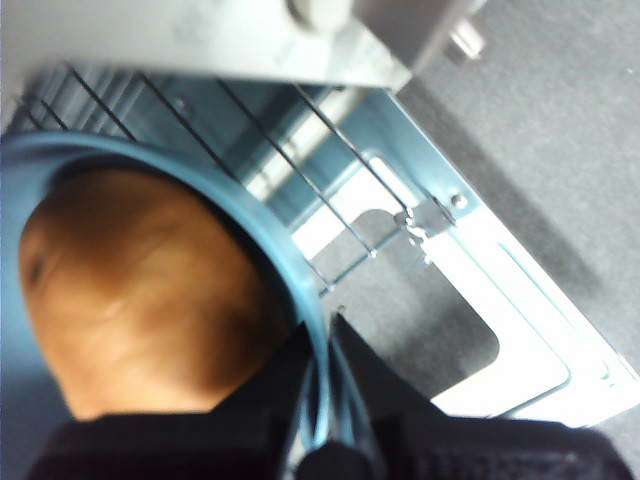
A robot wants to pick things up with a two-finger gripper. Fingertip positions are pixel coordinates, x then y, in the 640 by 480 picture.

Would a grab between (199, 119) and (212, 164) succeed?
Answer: No

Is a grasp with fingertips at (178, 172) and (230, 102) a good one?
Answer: Yes

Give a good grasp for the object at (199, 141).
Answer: [[178, 146], [206, 108]]

